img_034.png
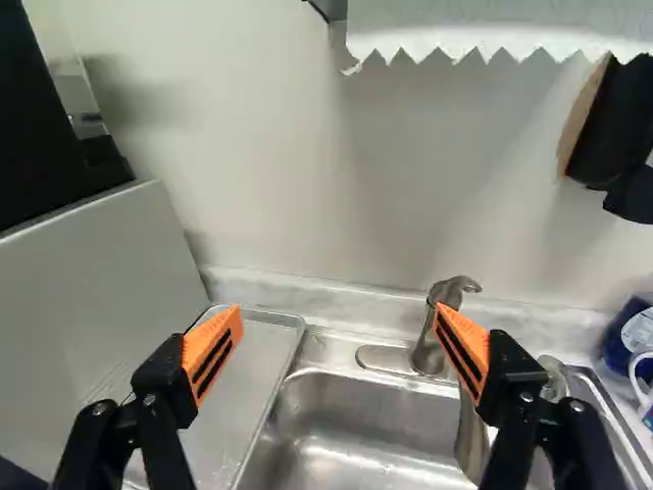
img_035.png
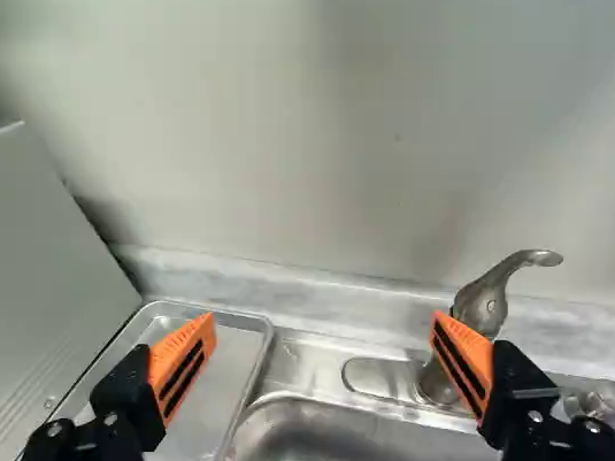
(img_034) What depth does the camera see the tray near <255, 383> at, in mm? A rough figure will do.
roughly 410 mm
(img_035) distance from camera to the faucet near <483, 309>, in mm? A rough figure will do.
roughly 228 mm
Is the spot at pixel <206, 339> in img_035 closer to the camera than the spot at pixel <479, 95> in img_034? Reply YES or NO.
YES
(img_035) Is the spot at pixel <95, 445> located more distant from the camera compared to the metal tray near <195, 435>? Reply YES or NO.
NO
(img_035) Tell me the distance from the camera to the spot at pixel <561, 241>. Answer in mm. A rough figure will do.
roughly 286 mm
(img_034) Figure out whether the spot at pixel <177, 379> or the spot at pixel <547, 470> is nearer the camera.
the spot at pixel <177, 379>
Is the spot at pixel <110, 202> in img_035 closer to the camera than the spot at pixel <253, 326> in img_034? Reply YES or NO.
YES
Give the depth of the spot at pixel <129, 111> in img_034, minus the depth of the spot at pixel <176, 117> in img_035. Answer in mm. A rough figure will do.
91 mm
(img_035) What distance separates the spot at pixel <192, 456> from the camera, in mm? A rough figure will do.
roughly 291 mm
